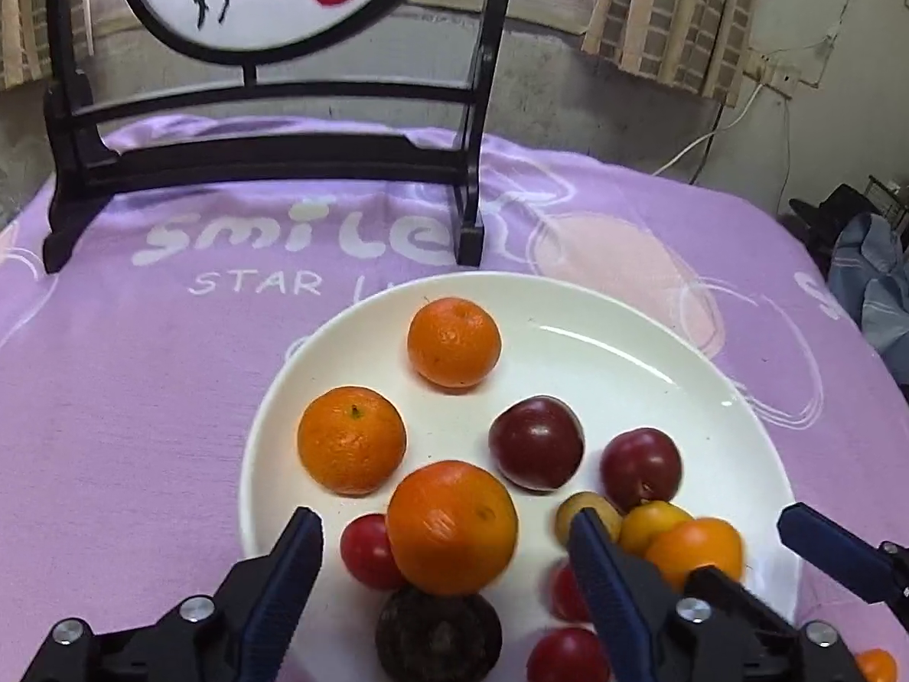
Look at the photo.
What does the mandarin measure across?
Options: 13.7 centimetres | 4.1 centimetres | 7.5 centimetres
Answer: 4.1 centimetres
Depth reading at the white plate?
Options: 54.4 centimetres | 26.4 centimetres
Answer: 26.4 centimetres
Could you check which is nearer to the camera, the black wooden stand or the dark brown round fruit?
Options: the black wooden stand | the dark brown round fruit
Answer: the dark brown round fruit
